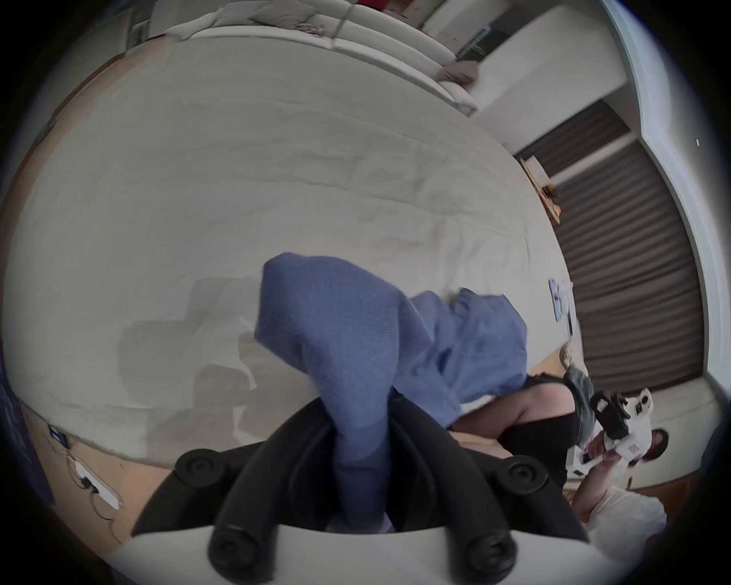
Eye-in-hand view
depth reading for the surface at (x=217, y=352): 0.172 m
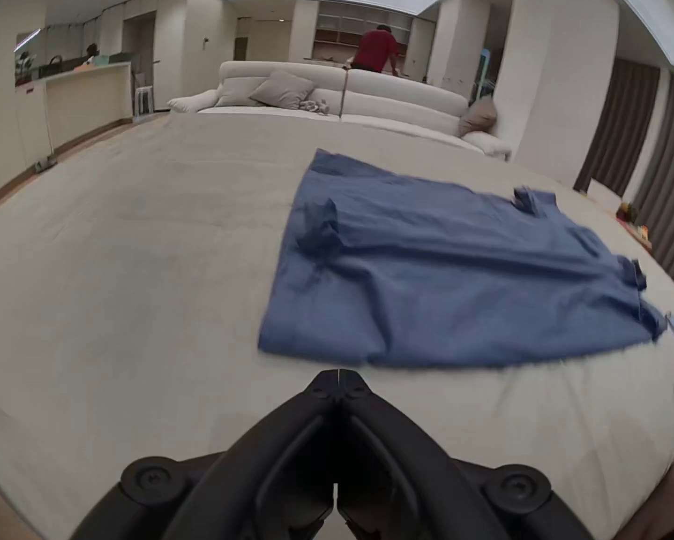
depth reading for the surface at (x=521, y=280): 0.272 m
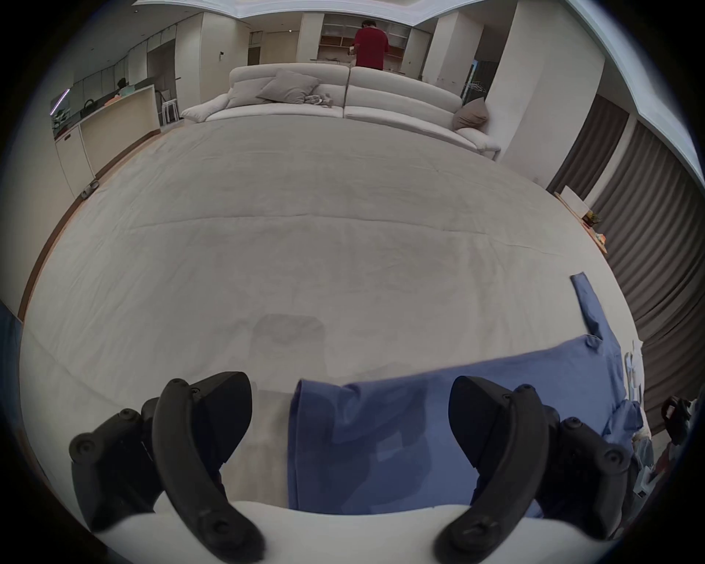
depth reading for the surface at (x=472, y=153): 0.629 m
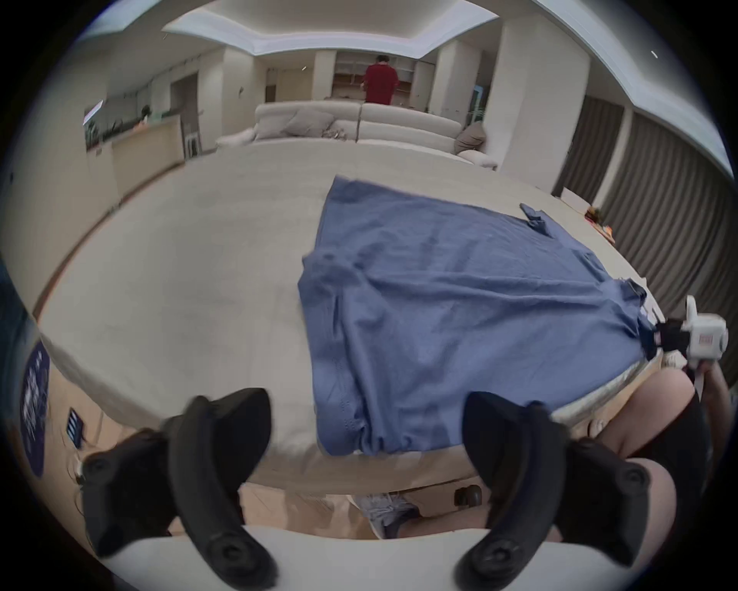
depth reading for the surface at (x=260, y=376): 0.132 m
